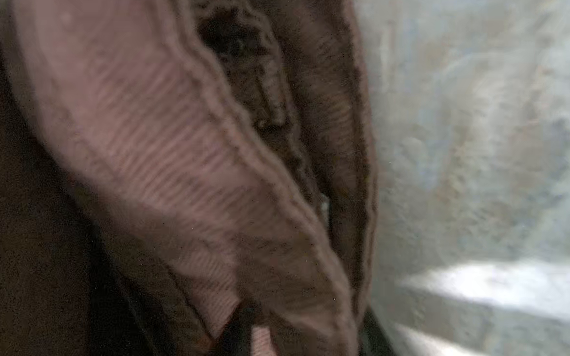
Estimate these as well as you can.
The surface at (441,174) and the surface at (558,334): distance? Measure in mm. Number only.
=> 40
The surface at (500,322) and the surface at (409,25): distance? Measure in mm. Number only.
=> 66
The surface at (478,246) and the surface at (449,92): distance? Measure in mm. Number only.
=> 33
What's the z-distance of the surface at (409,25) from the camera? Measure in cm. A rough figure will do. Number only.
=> 6
